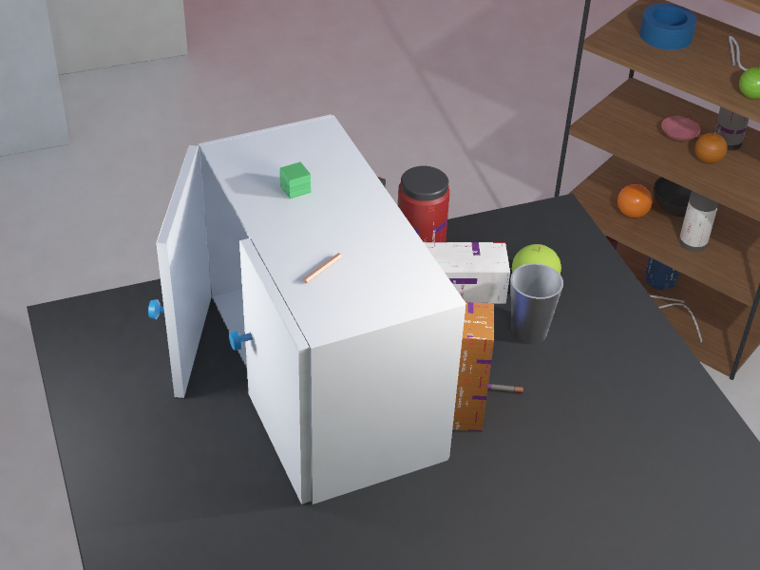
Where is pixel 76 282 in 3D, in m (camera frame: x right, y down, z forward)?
(-0.760, -0.006, 3.108)

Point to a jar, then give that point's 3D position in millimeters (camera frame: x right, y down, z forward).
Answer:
(426, 201), at (73, -132, 1963)

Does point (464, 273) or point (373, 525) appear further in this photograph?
point (464, 273)

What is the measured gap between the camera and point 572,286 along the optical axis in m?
2.010

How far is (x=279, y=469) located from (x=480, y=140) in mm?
2062

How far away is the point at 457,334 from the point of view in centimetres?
156.6

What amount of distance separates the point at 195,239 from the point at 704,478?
0.794m

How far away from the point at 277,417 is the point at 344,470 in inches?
4.50

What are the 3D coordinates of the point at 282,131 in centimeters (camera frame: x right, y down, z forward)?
(-14.1, -22.2, 179.4)

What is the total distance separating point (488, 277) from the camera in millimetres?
1936

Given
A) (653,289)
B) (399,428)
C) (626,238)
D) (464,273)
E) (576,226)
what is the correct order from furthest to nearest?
(653,289), (626,238), (576,226), (464,273), (399,428)

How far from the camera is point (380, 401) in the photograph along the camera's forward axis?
158.8 cm

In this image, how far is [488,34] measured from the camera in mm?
4048

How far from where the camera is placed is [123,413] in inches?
70.06

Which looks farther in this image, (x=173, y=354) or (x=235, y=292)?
(x=235, y=292)

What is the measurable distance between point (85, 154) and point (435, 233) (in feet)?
5.837

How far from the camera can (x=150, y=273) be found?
3.143m

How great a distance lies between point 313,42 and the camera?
3.980m
